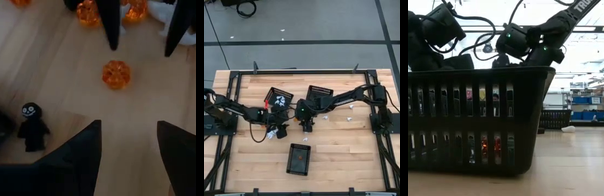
The point at [83, 71] vs the point at [25, 12]: is the first one farther from the camera?
a: Yes
b: No

b

whether the tiny orange pumpkin trinket near [116, 74] is farther from the viewer than the point at [86, 37]
a: No
b: Yes

a

Which is farther out, the point at [84, 111] or the point at [19, 54]?
a: the point at [84, 111]
b: the point at [19, 54]

b

How far is it from the point at [84, 111] over to the tiny orange pumpkin trinket near [116, 74]?
a: 18 mm
b: 38 mm

b

